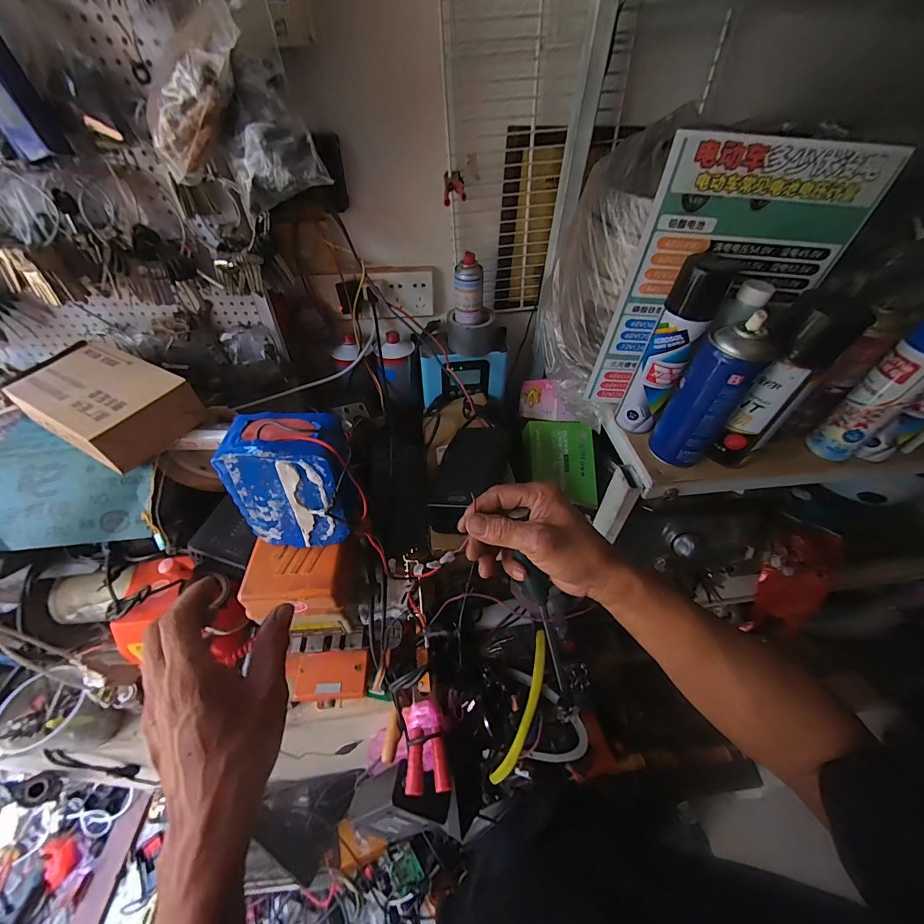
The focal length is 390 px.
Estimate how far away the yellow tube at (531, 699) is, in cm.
64.8
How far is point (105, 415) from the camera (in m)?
0.51
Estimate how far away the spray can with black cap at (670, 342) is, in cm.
45.6
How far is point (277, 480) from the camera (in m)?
0.39
